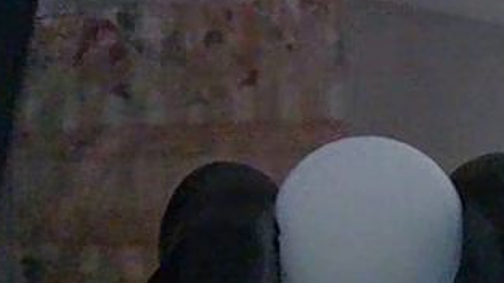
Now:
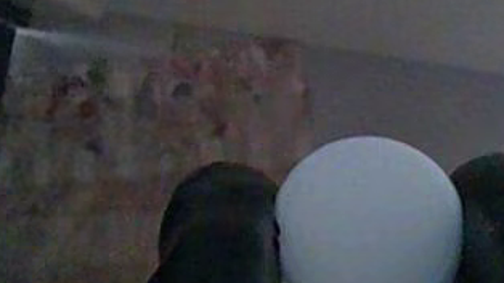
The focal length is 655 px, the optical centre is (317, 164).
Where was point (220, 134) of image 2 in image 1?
[252, 83]
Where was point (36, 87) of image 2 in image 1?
[64, 29]
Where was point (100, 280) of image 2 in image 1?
[126, 227]
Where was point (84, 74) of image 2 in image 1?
[113, 17]
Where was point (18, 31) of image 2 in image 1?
out of view
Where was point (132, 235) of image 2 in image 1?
[159, 183]
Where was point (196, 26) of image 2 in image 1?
out of view
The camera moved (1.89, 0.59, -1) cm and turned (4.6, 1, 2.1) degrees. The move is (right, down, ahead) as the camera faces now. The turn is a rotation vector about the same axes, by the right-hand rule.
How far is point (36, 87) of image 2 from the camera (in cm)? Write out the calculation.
Same point in image 1: (64, 29)
Lens distortion: small
Without the rotation = (64, 29) rotated by (-4.6, -1, -2.1) degrees = (50, 92)
Disparity in x = 50 - 36 = 14 px
Pixels from centre = 50 - 317 = -267 px
Depth = (focal length * move right - pixels from centre * move ahead) / disparity = (655 * 1.89 - (-267) * (-1)) / 14 = (1237.95 - 267) / 14 = 970.95 / 14 = 69.4 cm
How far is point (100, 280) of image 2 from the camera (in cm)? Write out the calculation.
Same point in image 1: (126, 227)
Lens distortion: small
Without the rotation = (126, 227) rotated by (-4.6, -1, -2.1) degrees = (115, 288)
Disparity in x = 115 - 100 = 15 px
Pixels from centre = 115 - 317 = -202 px
Depth = (focal length * move right - pixels from centre * move ahead) / disparity = (655 * 1.89 - (-202) * (-1)) / 15 = (1237.95 - 202) / 15 = 1035.95 / 15 = 69.1 cm
